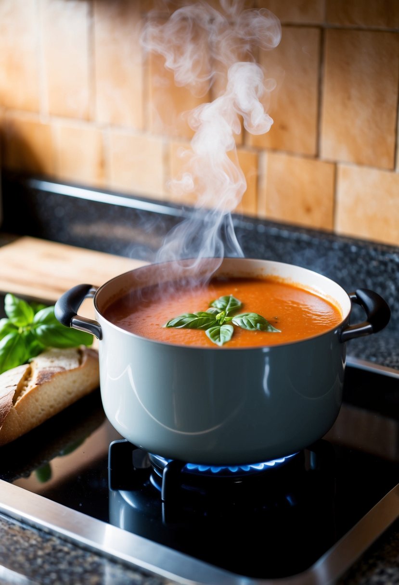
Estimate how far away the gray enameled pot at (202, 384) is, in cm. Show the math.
Endpoints: (67, 325), (385, 302)
Physical span ≈ 34.6 cm
Span in pixels = √((385 − 67)² + (325 − 302)²) = 319 px
Focal length ≈ 690 px
Distance from the camera = focal length × physical span / span in pixels = 690 × 34.6 / 319 = 74.8 cm
